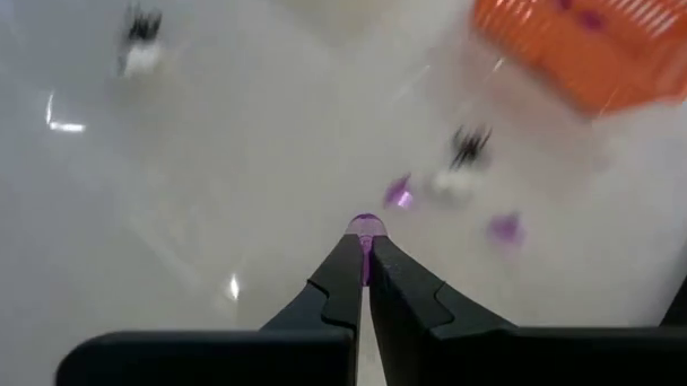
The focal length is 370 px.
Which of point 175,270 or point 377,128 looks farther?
point 377,128

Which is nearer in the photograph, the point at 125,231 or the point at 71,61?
the point at 125,231

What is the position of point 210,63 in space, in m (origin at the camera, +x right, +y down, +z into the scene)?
(-0.095, -0.093, 0.261)

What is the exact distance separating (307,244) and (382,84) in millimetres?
128

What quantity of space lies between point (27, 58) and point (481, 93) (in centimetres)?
32.4

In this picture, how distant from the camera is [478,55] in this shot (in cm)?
28.4

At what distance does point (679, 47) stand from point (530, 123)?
0.114 m

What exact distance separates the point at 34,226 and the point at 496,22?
343 mm

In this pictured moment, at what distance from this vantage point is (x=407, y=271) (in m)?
0.082

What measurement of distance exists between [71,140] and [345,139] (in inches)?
7.20

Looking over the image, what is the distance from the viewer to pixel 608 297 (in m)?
0.252

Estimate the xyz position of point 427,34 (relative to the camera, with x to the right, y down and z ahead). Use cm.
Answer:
(6.5, -12.2, 28.4)

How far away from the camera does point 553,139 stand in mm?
274

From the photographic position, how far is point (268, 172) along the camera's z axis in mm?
248

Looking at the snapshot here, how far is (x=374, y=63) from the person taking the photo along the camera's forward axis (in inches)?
10.79

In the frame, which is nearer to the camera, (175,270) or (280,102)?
(175,270)

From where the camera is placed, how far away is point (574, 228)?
0.852 ft

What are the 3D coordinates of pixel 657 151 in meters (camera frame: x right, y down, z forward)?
(0.237, -0.031, 0.280)

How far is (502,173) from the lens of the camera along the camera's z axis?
264 millimetres

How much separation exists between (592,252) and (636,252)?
0.110ft

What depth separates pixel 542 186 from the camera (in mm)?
264
